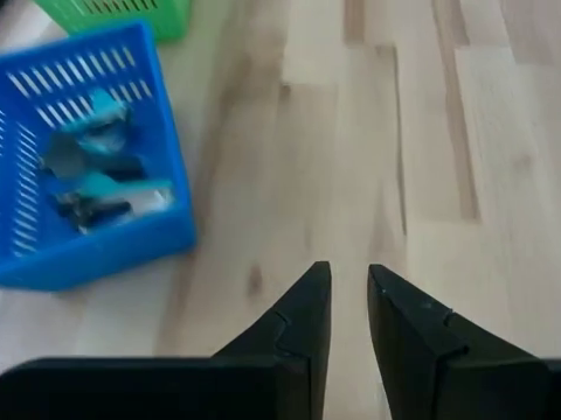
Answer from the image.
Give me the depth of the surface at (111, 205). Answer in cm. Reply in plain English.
From the lens, the surface at (111, 205) is about 22.5 cm away.
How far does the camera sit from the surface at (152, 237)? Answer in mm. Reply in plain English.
The surface at (152, 237) sits 195 mm from the camera.
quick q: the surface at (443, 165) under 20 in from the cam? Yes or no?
yes
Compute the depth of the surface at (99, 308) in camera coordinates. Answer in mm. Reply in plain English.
The camera is separated from the surface at (99, 308) by 216 mm.
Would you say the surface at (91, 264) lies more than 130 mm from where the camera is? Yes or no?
yes
